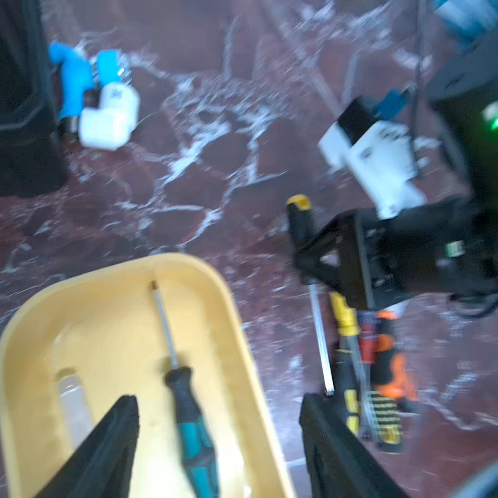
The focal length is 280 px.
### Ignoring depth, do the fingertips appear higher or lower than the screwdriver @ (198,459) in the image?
Higher

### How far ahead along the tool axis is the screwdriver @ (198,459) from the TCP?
~0.066 meters

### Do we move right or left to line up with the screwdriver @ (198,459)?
Left

